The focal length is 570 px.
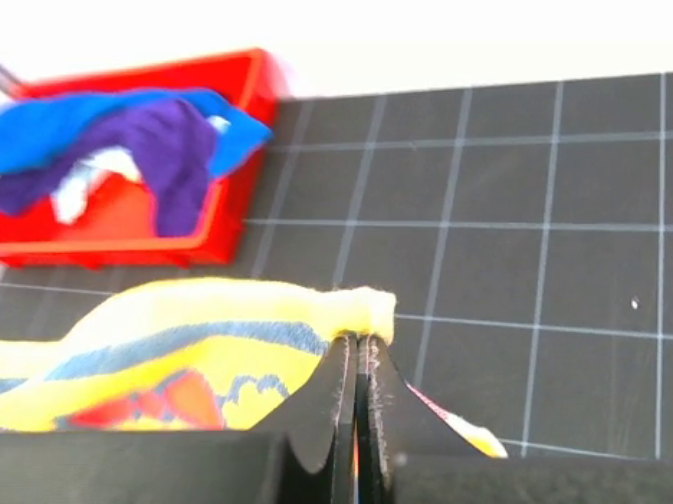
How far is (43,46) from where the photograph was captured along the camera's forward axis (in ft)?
2.705

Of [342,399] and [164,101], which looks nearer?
[342,399]

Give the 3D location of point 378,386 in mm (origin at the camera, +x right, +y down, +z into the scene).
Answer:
(8, 25, 102)

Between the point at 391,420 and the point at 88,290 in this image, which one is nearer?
the point at 391,420

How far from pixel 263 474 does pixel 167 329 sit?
5.72 inches

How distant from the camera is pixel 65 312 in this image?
0.750m

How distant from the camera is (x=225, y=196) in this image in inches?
25.43

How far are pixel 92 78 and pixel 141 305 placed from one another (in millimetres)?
764

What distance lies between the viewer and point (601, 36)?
1.955ft

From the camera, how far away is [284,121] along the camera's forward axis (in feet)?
2.510

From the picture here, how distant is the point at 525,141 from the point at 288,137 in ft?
0.996

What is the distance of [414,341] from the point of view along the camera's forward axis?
55.3cm

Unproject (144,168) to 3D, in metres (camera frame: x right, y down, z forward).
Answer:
(-0.231, -0.100, 0.698)

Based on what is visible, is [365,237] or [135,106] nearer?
[365,237]

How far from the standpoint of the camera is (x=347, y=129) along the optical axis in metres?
0.717

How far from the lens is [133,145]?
703 mm

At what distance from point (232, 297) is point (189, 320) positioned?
0.052ft

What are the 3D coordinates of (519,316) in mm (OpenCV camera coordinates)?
(174, 62, 525)

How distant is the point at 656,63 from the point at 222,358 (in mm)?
616

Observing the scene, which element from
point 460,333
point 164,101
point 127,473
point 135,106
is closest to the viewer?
point 127,473

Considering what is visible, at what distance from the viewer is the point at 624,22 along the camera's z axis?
1.884 feet

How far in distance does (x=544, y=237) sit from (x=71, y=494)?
1.858ft

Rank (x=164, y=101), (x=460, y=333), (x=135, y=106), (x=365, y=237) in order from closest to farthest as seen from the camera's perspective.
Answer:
(x=460, y=333), (x=365, y=237), (x=164, y=101), (x=135, y=106)
